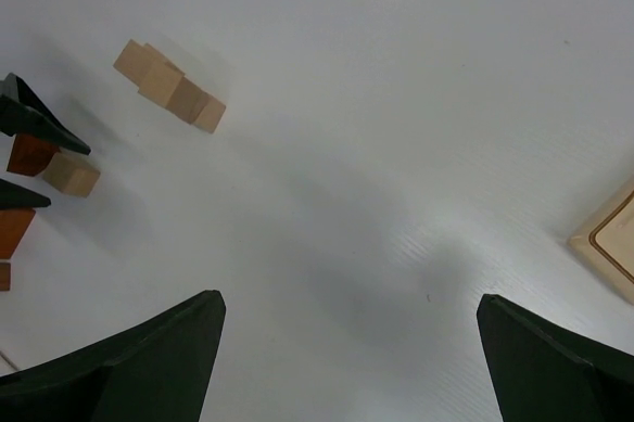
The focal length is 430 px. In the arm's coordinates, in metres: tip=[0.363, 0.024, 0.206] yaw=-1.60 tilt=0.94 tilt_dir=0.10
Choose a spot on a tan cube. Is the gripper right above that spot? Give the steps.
Tan cube: at (68, 173)
Spot straight below the gripper: (397, 289)
Gap right in the image ~ -0.306 m
Gap up in the image ~ 0.112 m
Image right, in the arm's axes = (cos(yaw), sin(yaw)) = (cos(-1.60), sin(-1.60)) = (-0.029, -1.000)
Image up, in the arm's axes = (-sin(yaw), cos(yaw)) = (1.000, -0.029)
Move = gap right * image right + gap up * image up = -0.306 * (-0.029, -1.000) + 0.112 * (1.000, -0.029) = (0.121, 0.303) m
Target = tip + move = (0.363, 0.024) + (0.121, 0.303) = (0.484, 0.327) m
Distance to move = sqrt(0.121**2 + 0.303**2) = 0.326 m
Lined up (within 0.02 m)? 0.326 >= 0.02, so no
